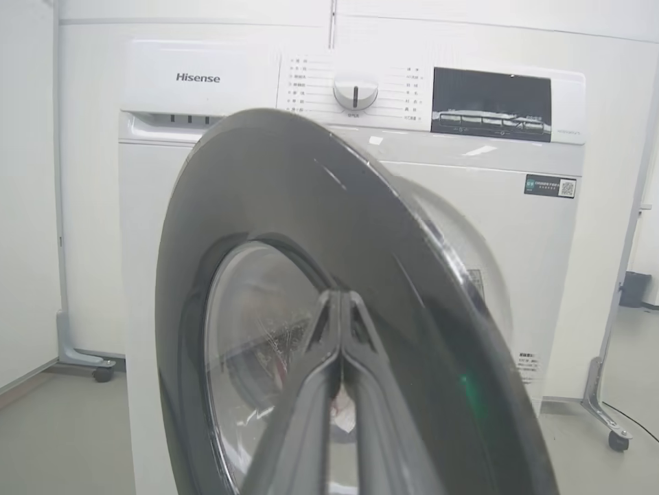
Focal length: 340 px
the spot at (495, 162)/the spot at (10, 369) closer to camera - the spot at (495, 162)
foreground pick, the spot at (367, 75) vs the spot at (36, 47) - the spot at (367, 75)
camera depth of the spot at (68, 388) - 0.86 m
camera range to the spot at (112, 279) - 0.93 m
the spot at (153, 119) distance from viewpoint - 0.41 m
